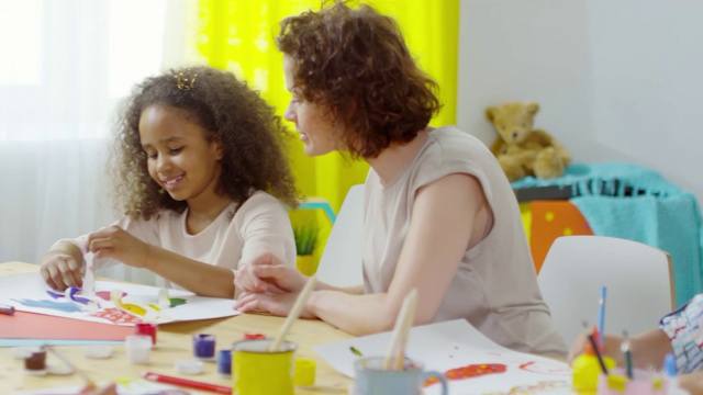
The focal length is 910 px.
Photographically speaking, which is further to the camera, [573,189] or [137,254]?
[573,189]

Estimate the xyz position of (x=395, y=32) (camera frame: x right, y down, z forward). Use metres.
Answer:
(0.07, -0.25, 1.40)

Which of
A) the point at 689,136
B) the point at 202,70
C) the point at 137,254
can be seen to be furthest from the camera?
the point at 689,136

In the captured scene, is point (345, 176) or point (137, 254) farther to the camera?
point (345, 176)

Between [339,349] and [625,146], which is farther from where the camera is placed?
[625,146]

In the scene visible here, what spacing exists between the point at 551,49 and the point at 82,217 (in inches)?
77.7

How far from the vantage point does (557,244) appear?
1.58 meters

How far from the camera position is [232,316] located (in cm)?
135

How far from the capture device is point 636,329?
1469mm

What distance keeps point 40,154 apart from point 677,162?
2.30 m

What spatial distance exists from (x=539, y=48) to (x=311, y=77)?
2415 mm

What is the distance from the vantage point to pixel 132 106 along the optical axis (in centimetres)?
192

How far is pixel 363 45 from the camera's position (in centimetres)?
136

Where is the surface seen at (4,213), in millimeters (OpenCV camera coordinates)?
(-927, 43, 2428)

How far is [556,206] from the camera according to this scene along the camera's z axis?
2.99 m

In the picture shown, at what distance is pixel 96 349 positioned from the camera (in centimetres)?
112

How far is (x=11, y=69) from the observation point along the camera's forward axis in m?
2.40

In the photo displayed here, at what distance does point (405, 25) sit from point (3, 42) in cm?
140

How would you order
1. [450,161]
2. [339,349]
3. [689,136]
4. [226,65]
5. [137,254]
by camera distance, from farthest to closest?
1. [689,136]
2. [226,65]
3. [137,254]
4. [450,161]
5. [339,349]

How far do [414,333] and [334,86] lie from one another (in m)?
0.41

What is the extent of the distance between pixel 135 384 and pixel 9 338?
29 centimetres

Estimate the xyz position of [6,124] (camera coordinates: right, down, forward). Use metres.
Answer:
(-0.91, -0.19, 2.39)

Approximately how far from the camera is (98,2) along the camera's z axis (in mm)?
2559
